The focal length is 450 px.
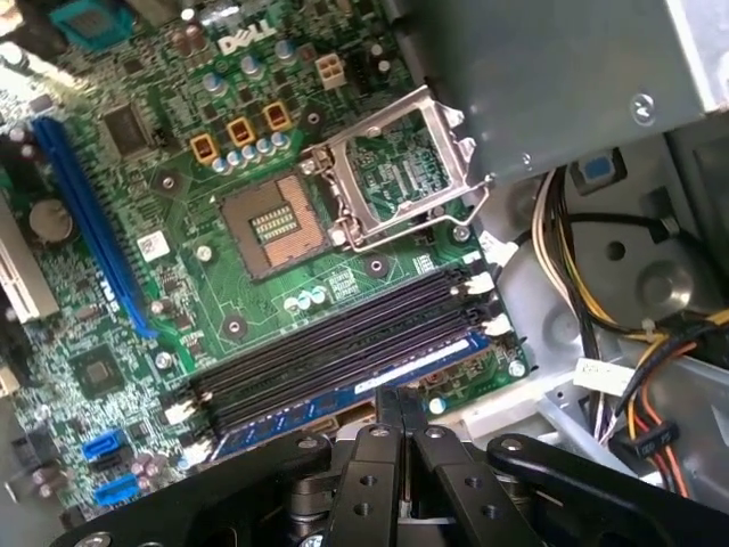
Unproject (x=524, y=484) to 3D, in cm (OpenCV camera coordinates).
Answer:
(3.7, 4.7, 10.3)

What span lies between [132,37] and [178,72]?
0.026 m

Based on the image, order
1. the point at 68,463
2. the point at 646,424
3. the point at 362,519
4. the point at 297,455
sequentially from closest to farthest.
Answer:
1. the point at 362,519
2. the point at 297,455
3. the point at 646,424
4. the point at 68,463

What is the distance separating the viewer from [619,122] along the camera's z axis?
0.093 meters

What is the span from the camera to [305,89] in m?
0.207

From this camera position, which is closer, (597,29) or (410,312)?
(597,29)

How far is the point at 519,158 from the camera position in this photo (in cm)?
15.1

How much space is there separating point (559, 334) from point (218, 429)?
17.6cm

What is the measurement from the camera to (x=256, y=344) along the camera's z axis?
21.8 cm

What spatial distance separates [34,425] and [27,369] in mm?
29

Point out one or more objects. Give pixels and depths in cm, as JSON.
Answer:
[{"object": "ram", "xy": [320, 406], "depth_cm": 19.8}, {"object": "open processor socket", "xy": [275, 222], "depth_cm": 21.2}, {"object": "green motherboard", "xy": [172, 171], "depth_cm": 21.0}]

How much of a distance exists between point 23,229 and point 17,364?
2.57 inches

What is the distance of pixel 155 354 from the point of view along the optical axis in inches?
8.61

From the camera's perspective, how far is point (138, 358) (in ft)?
0.718

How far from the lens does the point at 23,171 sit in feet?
0.673

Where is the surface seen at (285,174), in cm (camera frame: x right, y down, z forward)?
(-3.7, -4.8, 20.7)

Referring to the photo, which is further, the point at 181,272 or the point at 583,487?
the point at 181,272

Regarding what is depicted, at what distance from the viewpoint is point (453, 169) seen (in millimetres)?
188
